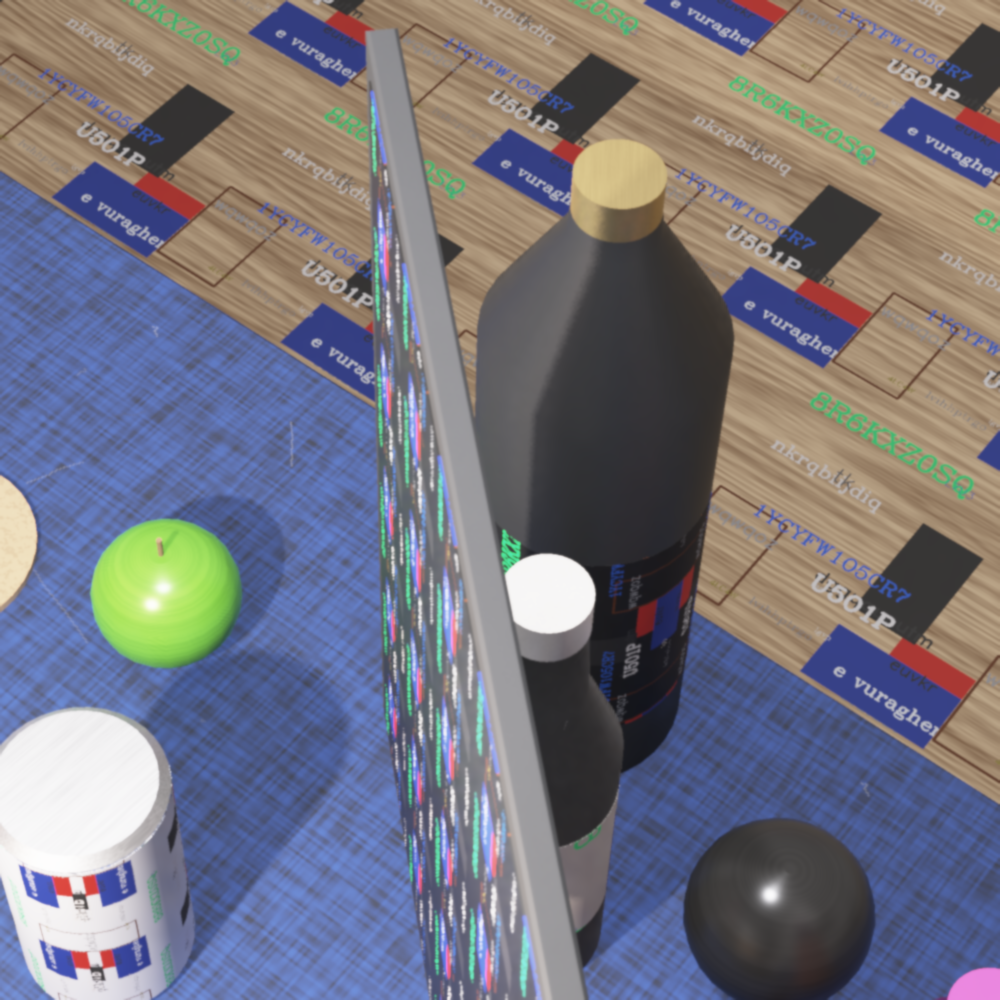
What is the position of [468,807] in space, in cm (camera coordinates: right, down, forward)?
(-0.7, 7.1, 58.9)

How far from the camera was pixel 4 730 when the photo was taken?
1.045 m

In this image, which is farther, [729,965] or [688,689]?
[688,689]

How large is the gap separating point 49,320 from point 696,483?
395 mm

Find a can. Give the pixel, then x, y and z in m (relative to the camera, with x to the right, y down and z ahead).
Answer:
[94, 856], at (-0.139, 0.122, 0.877)

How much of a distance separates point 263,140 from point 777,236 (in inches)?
19.40

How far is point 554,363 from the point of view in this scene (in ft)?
2.763

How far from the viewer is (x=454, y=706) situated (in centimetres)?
59.4

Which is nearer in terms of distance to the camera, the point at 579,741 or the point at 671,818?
the point at 579,741

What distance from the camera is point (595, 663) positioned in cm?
96.4

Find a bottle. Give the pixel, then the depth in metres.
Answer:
(610,422), 0.847 metres

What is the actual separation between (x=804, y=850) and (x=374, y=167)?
39.4cm

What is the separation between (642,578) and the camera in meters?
0.924

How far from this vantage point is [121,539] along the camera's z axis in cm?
104.1

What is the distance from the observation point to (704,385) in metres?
0.856

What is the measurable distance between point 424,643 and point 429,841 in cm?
9.0

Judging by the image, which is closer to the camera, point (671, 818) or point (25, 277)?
point (671, 818)

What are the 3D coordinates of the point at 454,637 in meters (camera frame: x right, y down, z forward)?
(-0.010, 0.031, 0.573)

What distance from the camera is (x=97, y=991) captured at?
954 mm
